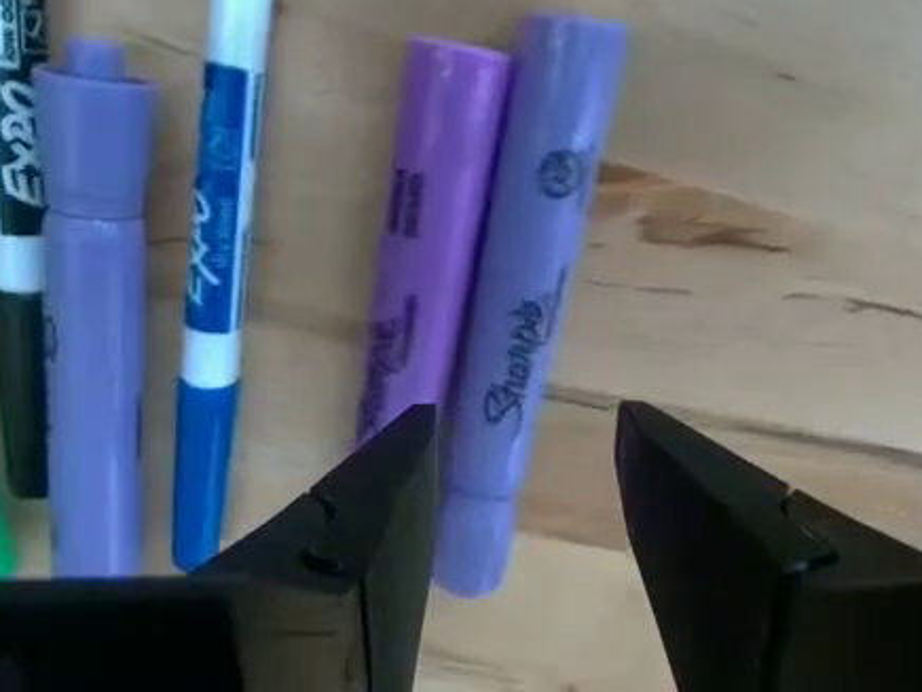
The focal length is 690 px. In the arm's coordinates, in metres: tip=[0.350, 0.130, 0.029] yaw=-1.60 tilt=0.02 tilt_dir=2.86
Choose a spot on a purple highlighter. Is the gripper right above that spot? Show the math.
Purple highlighter: at (517, 278)
Spot straight below the gripper: (519, 376)
Gap right in the image ≈ -0.002 m
Gap up in the image ≈ 0.020 m
Image right, in the arm's axes = (cos(yaw), sin(yaw)) = (cos(-1.60), sin(-1.60)) = (-0.029, -1.000)
Image up, in the arm's axes = (-sin(yaw), cos(yaw)) = (1.000, -0.029)
Move = gap right × image right + gap up × image up = -0.002 × (-0.029, -1.000) + 0.020 × (1.000, -0.029) = (0.020, 0.001) m
Target = tip + move = (0.350, 0.130) + (0.020, 0.001) = (0.370, 0.131) m
Length of the move = √(0.020² + 0.001²) = 0.02002 m
Lined up (within 0.02 m)? 0.02002 ≥ 0.02, so no
